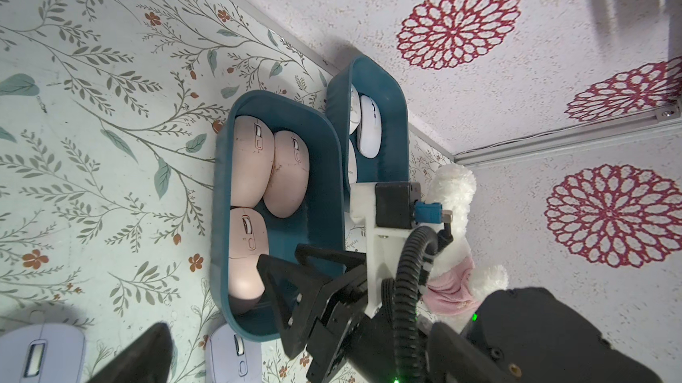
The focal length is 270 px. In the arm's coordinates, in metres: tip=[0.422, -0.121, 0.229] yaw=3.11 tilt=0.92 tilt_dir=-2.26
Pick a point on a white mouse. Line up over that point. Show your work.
White mouse: pixel (368, 130)
Going straight down, the gripper lands at: (162, 279)
Gap right in the picture ≈ 0.316 m
Gap up in the picture ≈ 0.224 m
Picture right, in the arm's axes = (cos(yaw), sin(yaw)) = (cos(3.11), sin(3.11)) = (-1.000, 0.032)
Picture up, in the arm's axes = (-sin(yaw), cos(yaw)) = (-0.032, -1.000)
Move = gap right × picture right + gap up × picture up = 0.316 × (-1.000, 0.032) + 0.224 × (-0.032, -1.000) = (-0.323, -0.214) m
Target = tip + move = (0.422, -0.121) + (-0.323, -0.214) = (0.099, -0.335) m
Distance to move = √((-0.323)² + (-0.214)²) = 0.387 m
Already lined up (within 0.02 m)? 0.387 ≥ 0.02, so no
